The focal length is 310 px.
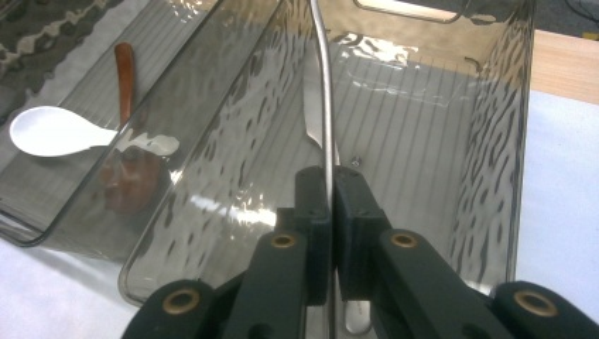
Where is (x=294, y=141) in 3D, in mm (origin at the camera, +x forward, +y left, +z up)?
(243, 4, 22)

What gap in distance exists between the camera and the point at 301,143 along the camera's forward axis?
0.242 meters

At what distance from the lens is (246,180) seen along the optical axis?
9.14 inches

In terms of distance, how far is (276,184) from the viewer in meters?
0.229

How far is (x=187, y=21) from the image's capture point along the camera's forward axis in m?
0.309

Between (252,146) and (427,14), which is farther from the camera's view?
(427,14)

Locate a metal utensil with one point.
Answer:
(325, 92)

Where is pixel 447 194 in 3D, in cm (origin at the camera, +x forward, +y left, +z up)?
(21.6, -10.4, -1.7)

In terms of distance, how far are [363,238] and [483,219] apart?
118 millimetres

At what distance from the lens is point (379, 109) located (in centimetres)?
24.9

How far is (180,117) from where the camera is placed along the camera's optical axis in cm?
20.7

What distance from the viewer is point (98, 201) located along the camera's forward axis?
16.5 cm

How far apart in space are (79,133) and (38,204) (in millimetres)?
63

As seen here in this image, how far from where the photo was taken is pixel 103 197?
0.168 meters

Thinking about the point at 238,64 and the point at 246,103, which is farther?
the point at 238,64

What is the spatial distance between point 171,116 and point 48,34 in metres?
0.157

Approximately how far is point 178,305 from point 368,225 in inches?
1.76

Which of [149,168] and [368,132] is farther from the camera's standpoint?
[368,132]
